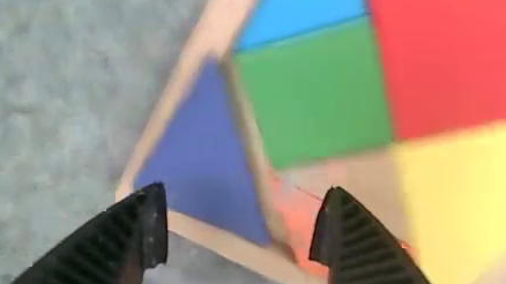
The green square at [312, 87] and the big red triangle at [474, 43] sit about 4.4cm from each other.
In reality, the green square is 3.7cm wide.
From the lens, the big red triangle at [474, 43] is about 14.3cm away.
